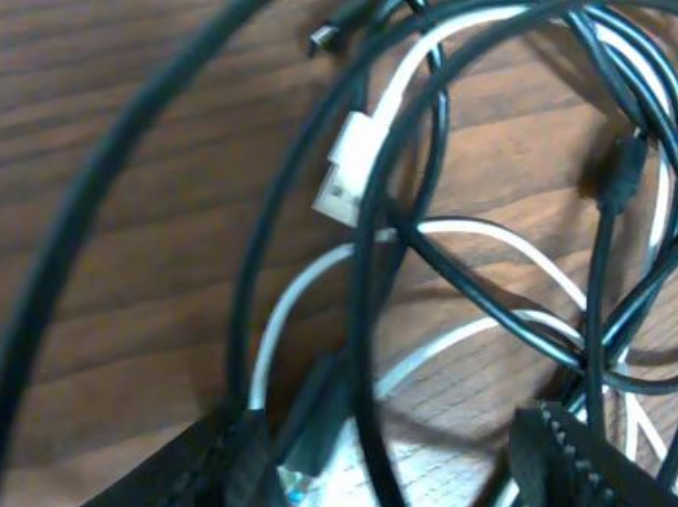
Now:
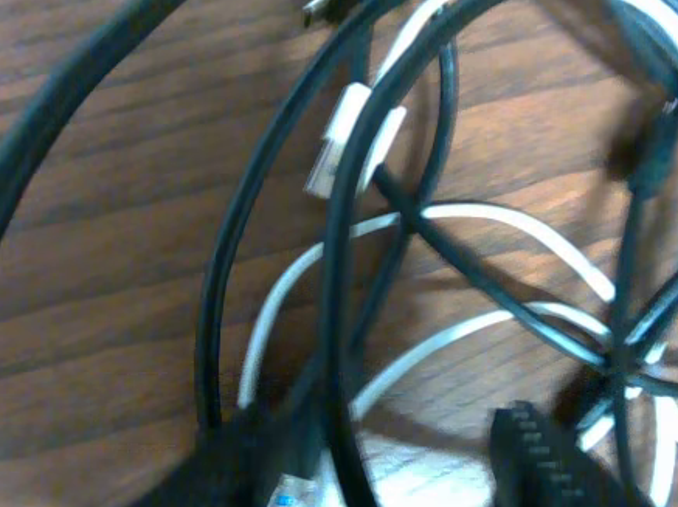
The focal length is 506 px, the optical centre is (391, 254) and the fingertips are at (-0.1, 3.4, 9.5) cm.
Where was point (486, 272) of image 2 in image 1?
[474, 282]
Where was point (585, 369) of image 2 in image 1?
[561, 370]
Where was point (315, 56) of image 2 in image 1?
[323, 85]
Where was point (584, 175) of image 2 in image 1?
[559, 193]
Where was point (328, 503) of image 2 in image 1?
[334, 497]
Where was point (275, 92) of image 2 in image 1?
[277, 115]
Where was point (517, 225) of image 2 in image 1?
[502, 239]
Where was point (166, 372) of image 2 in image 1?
[177, 381]
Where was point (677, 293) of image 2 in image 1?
[641, 300]
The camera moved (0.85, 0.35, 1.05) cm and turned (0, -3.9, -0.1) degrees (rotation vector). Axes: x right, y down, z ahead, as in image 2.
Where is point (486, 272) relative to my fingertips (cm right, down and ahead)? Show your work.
Same point in image 1: (474, 282)
Lens distortion: small
Without the rotation = (474, 282) rotated by (0, 3.9, 0.1) degrees = (510, 283)
Shift in x = 510 - 486 = 24 px
Pixels from centre = 510 - 391 = 119 px
Depth = (focal length × move right - pixels from centre × move ahead) / shift = (506 × 0.85 - 119 × 1.05) / 24 = (430.1 - 124.95) / 24 = 305.15 / 24 = 12.7 cm
Right of the camera = (x - centre x) × depth / focal length = (486 - 391) × 12.7 / 506 = 2.4 cm
Down from the camera = (y - centre y) × depth / focal length = (272 - 254) × 12.7 / 506 = 0.5 cm
From the fingertips = (right, down, depth) - fingertips = (2.4, 0.5, 12.7) - (-0.1, 3.4, 9.5) = (2.5, -2.9, 3.2) cm
Between the fingers? no
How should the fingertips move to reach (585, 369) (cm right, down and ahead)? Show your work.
Same point in image 1: (561, 370)
Lens distortion: small
Without the rotation = (561, 370) rotated by (0, 3.9, 0.1) degrees = (600, 373)
Shift in x = 600 - 585 = 15 px
Pixels from centre = 600 - 391 = 209 px
Depth = (focal length × move right - pixels from centre × move ahead) / shift = (506 × 0.85 - 209 × 1.05) / 15 = (430.1 - 219.45) / 15 = 210.65 / 15 = 14.0 cm
Right of the camera = (x - centre x) × depth / focal length = (585 - 391) × 14.0 / 506 = 5.4 cm
Down from the camera = (y - centre y) × depth / focal length = (369 - 254) × 14.0 / 506 = 3.2 cm
From the fingertips = (right, down, depth) - fingertips = (5.4, 3.2, 14.0) - (-0.1, 3.4, 9.5) = (5.5, -0.2, 4.5) cm
Between the fingers? no
